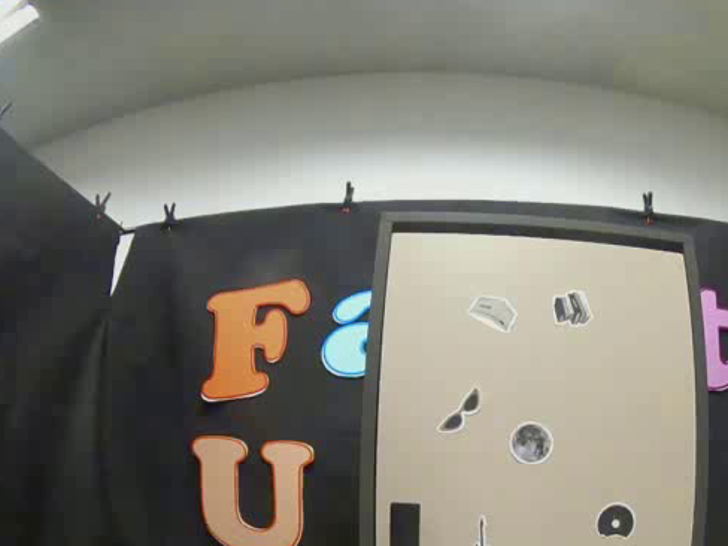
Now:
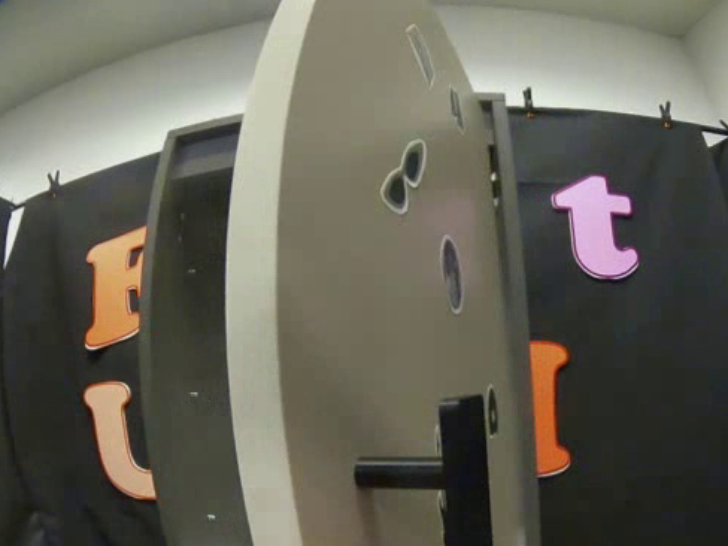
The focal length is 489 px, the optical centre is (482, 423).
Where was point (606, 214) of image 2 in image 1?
[715, 327]
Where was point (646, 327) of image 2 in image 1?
out of view
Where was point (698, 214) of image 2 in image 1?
out of view
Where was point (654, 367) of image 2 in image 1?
out of view
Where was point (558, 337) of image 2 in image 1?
hidden
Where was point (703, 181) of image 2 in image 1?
out of view
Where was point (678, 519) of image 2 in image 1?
out of view
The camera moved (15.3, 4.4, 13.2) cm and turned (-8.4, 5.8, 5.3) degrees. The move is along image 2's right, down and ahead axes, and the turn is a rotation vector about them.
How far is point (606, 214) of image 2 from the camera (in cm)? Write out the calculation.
Match in image 1: (715, 327)
Lens distortion: too large to triangulate
Depth: about 92.8 cm
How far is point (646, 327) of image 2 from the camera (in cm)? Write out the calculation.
Match in image 1: out of view, so can't triangulate
Depth: about 94.2 cm
